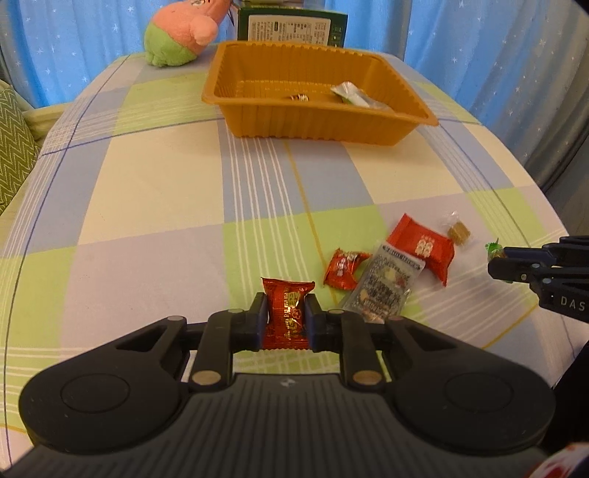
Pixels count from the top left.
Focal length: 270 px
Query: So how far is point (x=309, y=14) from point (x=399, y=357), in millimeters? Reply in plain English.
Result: Measured point to point, point (x=309, y=14) and point (x=399, y=357) are 519 mm apart.
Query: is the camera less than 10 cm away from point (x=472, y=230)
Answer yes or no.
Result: No
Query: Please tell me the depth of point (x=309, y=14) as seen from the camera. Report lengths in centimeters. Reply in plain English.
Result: The z-distance from the camera to point (x=309, y=14) is 37.2 cm.
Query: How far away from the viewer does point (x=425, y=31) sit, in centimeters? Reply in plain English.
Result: The estimated depth of point (x=425, y=31) from the camera is 62.5 cm.
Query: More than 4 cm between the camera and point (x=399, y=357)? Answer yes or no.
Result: Yes
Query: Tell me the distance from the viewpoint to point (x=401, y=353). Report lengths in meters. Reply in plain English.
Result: From the viewpoint of this photo, point (x=401, y=353) is 0.074 m away.
